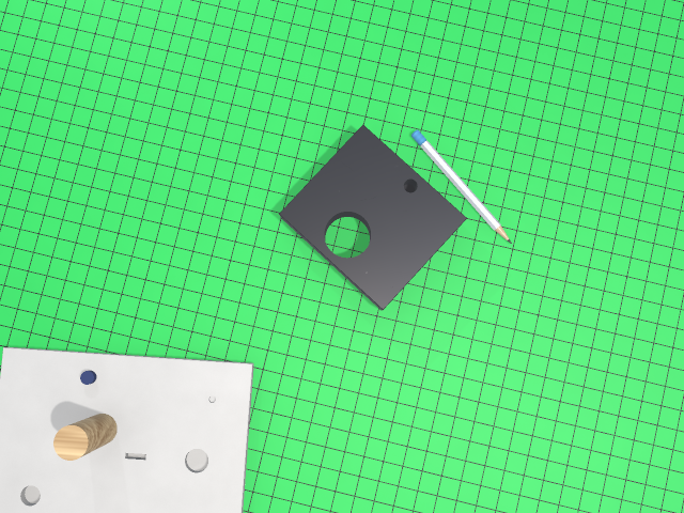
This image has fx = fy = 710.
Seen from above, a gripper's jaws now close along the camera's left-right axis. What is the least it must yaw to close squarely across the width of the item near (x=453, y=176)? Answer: 38 degrees
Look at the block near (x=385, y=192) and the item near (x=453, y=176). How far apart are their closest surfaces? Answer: 0.6 in
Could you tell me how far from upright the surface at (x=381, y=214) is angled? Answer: 90 degrees
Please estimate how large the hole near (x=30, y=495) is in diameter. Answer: 0.6 in
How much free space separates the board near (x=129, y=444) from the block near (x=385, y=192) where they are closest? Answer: 4.2 in
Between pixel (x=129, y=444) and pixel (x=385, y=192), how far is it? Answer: 11.6 in
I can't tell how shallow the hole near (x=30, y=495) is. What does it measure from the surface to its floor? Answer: 0.3 in
